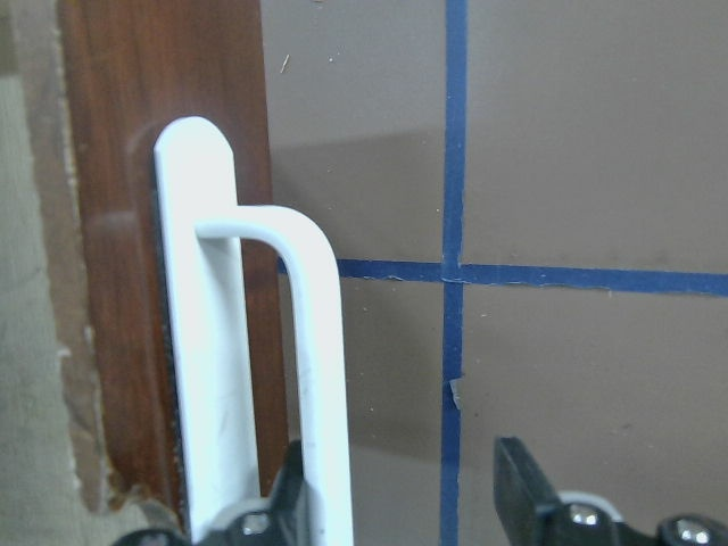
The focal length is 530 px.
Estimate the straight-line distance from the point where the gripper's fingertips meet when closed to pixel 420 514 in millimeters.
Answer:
146

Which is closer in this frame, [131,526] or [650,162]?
[131,526]

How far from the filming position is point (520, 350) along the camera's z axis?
0.838 ft

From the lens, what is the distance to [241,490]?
14.1 cm

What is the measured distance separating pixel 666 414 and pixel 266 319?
0.184 metres

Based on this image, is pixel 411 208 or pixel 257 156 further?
pixel 411 208

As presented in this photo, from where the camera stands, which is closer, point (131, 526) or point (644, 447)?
point (131, 526)

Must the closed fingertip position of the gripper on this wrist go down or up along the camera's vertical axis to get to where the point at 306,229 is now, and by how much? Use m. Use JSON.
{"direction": "up", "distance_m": 0.068}

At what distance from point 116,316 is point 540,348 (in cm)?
19.3

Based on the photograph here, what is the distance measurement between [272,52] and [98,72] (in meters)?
0.187

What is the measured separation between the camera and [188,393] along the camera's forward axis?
5.25 inches

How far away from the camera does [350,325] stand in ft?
0.942

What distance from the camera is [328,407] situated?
128 millimetres

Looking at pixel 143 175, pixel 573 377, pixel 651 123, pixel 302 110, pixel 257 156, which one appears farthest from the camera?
pixel 302 110

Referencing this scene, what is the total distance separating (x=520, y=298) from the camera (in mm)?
252

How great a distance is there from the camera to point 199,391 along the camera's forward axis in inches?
5.24

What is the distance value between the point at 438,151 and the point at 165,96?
15.6 cm

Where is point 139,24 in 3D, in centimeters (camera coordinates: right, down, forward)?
(-5.2, -5.8, 12.1)

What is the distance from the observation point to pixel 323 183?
0.928ft

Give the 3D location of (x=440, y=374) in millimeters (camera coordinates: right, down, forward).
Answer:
(39, 51, 272)

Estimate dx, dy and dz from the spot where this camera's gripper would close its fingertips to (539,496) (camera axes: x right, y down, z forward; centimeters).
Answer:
(2.8, -0.6, -3.8)

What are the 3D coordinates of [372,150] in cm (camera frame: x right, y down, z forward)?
(0.4, -6.4, 27.0)

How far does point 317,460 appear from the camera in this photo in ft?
0.420

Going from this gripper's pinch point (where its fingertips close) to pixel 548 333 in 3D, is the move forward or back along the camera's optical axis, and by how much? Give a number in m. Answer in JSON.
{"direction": "forward", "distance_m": 0.089}

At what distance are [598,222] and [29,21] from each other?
0.713 feet

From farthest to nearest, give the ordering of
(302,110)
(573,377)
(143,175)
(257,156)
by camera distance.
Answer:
(302,110) → (573,377) → (257,156) → (143,175)

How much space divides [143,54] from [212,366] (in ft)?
0.252
